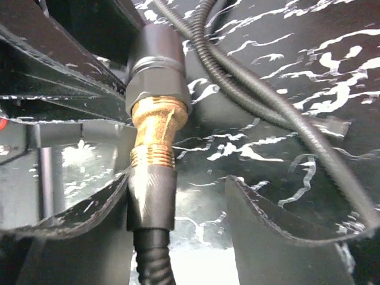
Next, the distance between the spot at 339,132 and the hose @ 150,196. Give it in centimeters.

15.5

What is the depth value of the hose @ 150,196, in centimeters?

10.4

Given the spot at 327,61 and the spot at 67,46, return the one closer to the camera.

spot at 67,46

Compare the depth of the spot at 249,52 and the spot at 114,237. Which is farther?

spot at 249,52

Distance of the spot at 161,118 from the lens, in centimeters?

11.1

